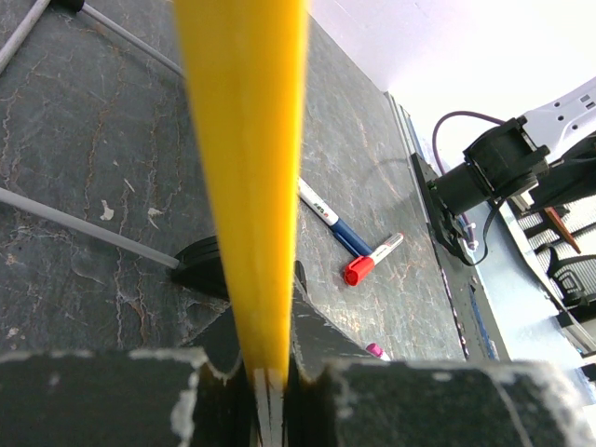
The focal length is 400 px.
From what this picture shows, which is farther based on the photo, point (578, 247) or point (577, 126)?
point (578, 247)

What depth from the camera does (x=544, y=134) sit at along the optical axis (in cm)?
50.5

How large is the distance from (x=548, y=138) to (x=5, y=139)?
55.1 cm

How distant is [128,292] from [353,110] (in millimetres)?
459

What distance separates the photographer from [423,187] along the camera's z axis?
604mm

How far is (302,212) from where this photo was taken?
0.306 meters

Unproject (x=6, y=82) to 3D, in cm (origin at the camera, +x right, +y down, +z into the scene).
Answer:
(-12.9, -6.3, 17.1)

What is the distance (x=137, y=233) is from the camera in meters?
0.183

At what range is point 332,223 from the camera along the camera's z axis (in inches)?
12.61

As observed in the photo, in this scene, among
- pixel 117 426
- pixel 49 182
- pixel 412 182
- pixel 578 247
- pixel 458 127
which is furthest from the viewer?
pixel 578 247

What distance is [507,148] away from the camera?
525mm

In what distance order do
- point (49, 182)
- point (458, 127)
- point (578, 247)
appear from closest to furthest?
point (49, 182) < point (458, 127) < point (578, 247)

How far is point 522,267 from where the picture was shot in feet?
2.887

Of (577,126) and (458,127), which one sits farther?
(458,127)

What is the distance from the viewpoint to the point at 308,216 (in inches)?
12.25

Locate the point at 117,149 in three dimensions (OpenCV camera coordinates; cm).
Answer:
(-9.1, -3.8, 19.9)

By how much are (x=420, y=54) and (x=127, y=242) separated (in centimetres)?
73.9

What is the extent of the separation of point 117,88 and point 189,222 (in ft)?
0.291

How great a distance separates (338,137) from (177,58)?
21.5cm

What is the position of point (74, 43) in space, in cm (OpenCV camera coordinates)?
(-12.4, -10.0, 21.6)

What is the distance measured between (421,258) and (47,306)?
0.385 meters

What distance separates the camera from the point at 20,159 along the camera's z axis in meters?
0.157

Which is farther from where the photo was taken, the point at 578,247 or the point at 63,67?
the point at 578,247
